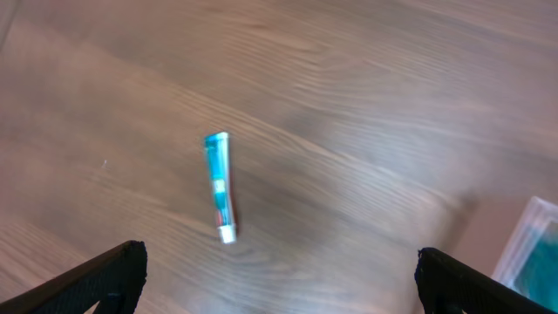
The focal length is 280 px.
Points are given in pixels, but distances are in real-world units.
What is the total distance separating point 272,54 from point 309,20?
0.223 feet

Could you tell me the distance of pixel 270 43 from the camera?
0.388m

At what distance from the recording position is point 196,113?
398 mm

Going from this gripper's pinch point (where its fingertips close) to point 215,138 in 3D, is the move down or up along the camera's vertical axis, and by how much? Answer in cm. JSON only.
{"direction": "up", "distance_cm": 6.0}

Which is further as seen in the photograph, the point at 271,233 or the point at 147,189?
the point at 147,189

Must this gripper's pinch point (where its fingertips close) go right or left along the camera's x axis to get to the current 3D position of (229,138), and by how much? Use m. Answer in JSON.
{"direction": "left", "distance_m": 0.068}

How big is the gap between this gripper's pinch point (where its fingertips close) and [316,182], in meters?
0.281

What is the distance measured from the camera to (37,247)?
0.424m

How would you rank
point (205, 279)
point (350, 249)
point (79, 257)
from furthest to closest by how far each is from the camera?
1. point (79, 257)
2. point (205, 279)
3. point (350, 249)

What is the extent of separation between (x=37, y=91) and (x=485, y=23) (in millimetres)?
643

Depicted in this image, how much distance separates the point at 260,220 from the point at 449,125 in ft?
0.890

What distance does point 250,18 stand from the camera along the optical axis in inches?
15.47

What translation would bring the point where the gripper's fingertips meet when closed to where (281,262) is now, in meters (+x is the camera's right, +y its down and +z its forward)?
(0.002, 0.105, 0.279)

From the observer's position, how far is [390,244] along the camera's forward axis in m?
0.357

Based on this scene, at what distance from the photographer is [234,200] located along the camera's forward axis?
0.385 metres

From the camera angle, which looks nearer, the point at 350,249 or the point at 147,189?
the point at 350,249

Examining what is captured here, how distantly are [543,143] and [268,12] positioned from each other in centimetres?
38.5

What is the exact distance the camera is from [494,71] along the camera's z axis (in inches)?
13.72

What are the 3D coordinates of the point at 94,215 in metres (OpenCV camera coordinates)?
(-0.273, 0.084, 0.413)

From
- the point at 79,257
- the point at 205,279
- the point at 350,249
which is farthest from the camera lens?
the point at 79,257

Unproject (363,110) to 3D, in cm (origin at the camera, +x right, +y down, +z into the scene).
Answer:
(10.8, -6.2, 36.8)

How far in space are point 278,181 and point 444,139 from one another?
0.711 ft

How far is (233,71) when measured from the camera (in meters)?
0.393

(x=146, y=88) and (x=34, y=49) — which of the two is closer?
(x=146, y=88)

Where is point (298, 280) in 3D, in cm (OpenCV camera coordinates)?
(2.4, 16.1, 37.0)

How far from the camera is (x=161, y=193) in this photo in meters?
0.400

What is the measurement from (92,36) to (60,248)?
0.322m
